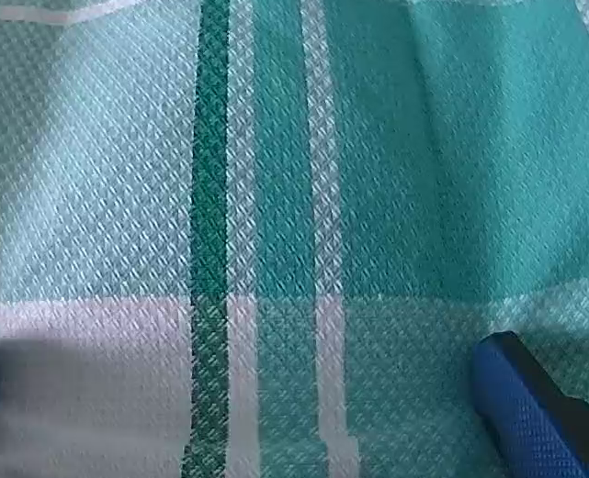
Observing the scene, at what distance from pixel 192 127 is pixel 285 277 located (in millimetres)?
35

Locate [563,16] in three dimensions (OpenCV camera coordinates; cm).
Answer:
(6.8, -5.2, 12.1)

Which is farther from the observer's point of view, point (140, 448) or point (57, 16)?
point (57, 16)

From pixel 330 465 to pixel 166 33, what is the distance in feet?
0.307

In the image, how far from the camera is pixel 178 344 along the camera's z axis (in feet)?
0.318

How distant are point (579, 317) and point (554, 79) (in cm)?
5.3

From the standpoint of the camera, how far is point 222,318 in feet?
0.324

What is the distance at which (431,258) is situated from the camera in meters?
0.107

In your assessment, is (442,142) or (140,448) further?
(442,142)

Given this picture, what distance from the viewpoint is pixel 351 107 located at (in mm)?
112

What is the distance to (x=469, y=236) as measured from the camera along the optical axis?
0.360 feet

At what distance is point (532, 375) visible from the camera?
0.294 ft

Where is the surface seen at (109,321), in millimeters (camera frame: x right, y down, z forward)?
(-33, 15, 97)

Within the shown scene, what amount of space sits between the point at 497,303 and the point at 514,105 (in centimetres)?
4.3

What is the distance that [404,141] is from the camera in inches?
4.38

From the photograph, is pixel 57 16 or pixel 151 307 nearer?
pixel 151 307

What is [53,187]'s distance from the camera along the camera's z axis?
10.5cm

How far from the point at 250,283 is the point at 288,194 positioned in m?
0.018

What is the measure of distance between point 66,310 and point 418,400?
0.066m

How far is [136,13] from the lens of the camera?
0.118m

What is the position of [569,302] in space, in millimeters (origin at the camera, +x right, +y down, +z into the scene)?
(56, 14, 105)
